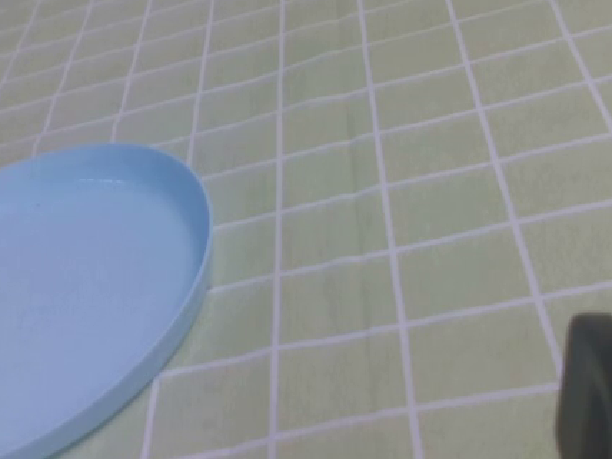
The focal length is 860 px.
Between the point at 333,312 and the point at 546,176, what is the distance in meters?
0.104

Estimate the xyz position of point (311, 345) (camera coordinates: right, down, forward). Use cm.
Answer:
(0.2, 4.3, 32.1)

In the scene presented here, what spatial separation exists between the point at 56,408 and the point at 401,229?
0.152 m

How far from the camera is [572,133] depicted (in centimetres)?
36.6

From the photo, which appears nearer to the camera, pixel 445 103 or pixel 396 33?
pixel 445 103

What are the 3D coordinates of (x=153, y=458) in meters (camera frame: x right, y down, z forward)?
(-0.053, 0.080, 0.305)

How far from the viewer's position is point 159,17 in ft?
1.914

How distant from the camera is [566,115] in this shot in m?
0.376

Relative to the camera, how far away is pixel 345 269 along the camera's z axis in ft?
1.131

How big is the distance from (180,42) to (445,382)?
327 mm

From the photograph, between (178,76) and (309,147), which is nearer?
(309,147)

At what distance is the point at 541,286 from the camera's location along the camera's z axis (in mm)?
312

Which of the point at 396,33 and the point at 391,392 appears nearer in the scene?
the point at 391,392

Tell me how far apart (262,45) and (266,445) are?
0.278 metres

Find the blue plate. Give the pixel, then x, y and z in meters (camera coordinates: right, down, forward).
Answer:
[5,303], at (-0.135, 0.033, 0.391)

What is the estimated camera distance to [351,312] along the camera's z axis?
32.7cm

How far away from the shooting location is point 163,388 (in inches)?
12.87

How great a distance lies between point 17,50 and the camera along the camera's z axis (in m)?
0.618
